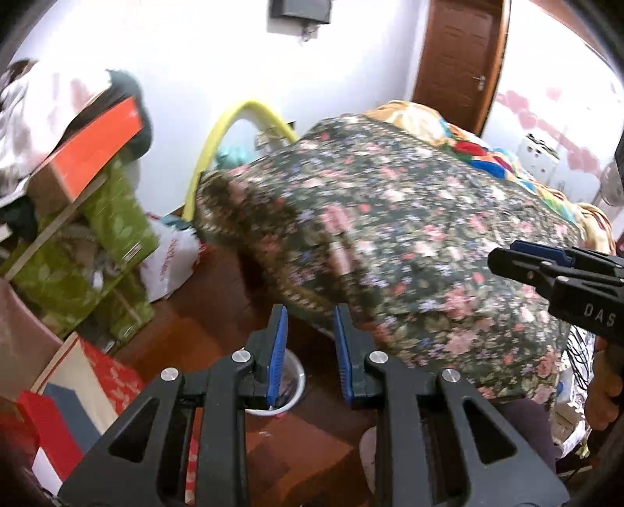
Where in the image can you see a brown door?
[460, 58]

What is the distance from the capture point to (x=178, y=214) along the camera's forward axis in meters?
1.021

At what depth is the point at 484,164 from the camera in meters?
0.609

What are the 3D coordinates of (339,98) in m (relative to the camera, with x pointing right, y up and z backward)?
(0.201, 1.124, -1.500)

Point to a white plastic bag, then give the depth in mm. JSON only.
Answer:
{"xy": [171, 261], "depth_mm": 754}

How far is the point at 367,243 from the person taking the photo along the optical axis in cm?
40.0

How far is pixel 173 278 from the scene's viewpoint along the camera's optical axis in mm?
780

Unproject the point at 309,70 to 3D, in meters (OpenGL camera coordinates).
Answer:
(-0.021, 1.071, -1.121)

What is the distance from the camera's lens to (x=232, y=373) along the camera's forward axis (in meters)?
0.068

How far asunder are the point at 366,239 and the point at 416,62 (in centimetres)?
289.7

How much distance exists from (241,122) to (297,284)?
0.956 meters

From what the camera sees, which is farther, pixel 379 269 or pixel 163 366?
pixel 163 366

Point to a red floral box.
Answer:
[113,382]

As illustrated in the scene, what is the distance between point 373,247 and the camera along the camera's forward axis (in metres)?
0.399

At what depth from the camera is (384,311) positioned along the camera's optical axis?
37.7 centimetres

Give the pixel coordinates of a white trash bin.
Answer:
(293,384)

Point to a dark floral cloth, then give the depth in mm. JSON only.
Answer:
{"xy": [409, 241], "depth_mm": 412}

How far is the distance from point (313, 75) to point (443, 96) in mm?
1875

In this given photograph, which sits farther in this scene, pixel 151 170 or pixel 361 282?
pixel 151 170

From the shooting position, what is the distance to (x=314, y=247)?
411 millimetres

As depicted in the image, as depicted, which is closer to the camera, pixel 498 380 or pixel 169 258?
pixel 498 380

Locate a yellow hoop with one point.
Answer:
[217, 131]

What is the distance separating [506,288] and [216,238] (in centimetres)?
65.0
